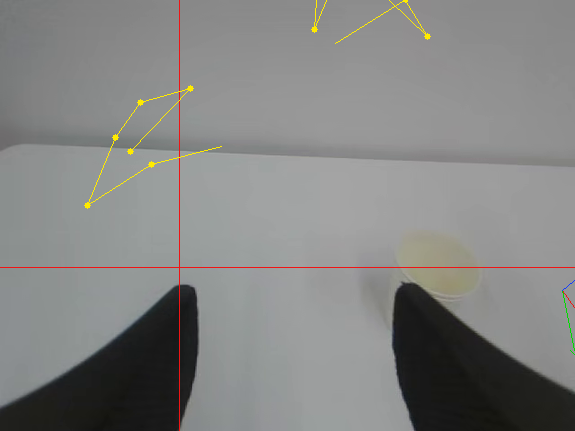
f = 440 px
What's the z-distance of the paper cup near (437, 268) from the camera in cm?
Approximately 38.5 centimeters.
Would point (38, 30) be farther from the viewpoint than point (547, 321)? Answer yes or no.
yes
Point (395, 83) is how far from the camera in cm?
Approximately 53.8 centimeters.
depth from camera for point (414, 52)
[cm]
That's 50.9 centimeters.
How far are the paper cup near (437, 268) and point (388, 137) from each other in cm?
It comes to 25.9 centimeters.
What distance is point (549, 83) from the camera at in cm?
Close to 53.7 centimeters.
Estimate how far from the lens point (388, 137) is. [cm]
I'd estimate 60.0 centimeters.
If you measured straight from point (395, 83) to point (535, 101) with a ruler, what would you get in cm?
The distance is about 18.1 centimeters.
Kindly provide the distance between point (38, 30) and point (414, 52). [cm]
It comes to 42.2 centimeters.
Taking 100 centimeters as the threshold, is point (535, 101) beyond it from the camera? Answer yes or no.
no
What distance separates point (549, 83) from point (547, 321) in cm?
roughly 28.8 centimeters
